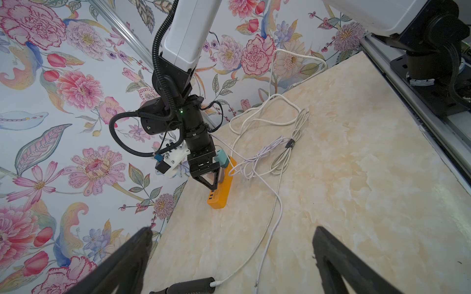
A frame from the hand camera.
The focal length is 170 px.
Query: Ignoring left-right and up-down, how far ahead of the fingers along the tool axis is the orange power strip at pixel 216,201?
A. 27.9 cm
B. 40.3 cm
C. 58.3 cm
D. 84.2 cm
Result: A
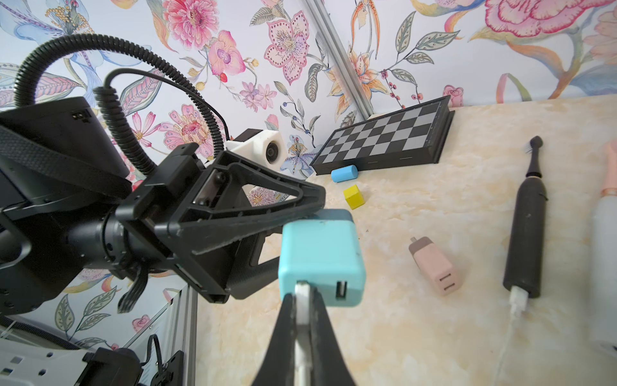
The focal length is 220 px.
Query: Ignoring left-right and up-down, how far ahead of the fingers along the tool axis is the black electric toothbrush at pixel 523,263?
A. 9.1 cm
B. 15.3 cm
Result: A
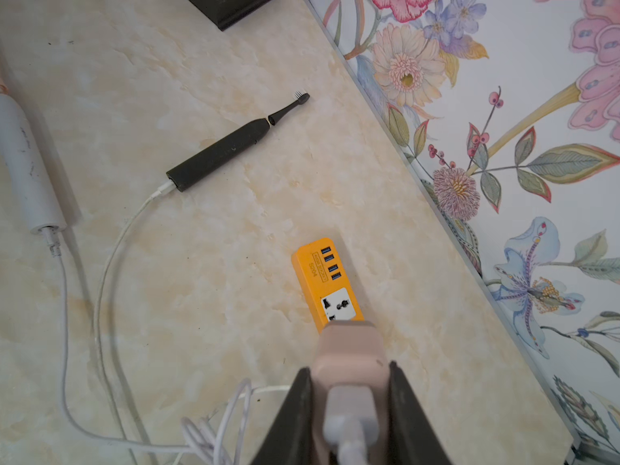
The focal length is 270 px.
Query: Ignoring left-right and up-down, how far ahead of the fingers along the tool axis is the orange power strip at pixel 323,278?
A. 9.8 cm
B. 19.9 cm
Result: B
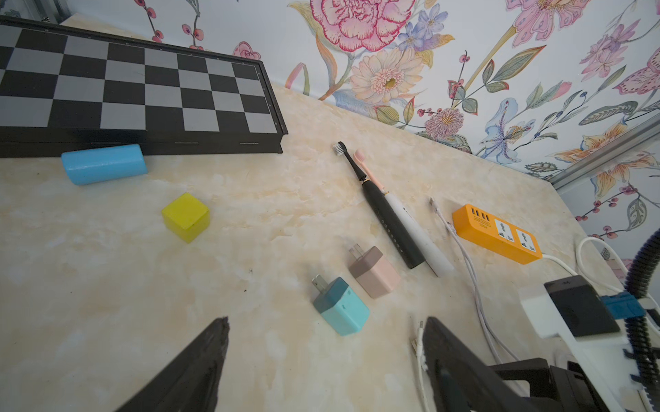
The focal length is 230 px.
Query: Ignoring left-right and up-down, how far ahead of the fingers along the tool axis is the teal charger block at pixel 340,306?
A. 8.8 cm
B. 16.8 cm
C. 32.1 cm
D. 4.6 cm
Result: A
